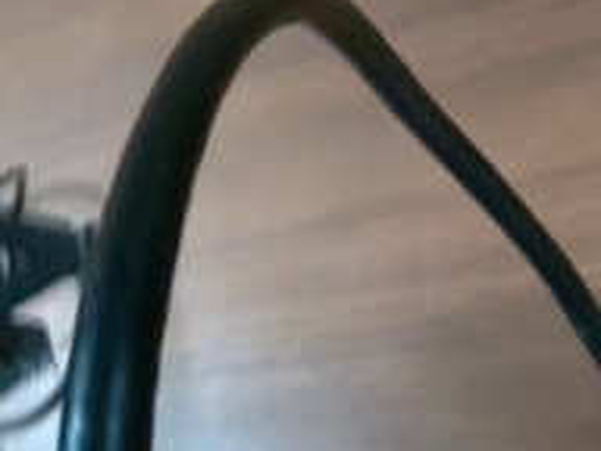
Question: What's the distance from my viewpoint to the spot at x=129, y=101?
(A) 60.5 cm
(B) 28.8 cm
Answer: A

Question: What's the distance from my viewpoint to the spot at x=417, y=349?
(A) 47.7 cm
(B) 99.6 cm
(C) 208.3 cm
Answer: A

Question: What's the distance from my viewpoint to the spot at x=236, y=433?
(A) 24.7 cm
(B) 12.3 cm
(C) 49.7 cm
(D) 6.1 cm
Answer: C

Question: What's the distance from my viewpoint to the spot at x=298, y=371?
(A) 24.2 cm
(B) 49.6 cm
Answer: B

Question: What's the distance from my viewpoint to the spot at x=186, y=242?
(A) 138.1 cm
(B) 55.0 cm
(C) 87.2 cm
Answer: B

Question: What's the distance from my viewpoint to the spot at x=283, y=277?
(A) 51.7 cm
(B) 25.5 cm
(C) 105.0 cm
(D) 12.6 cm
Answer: A

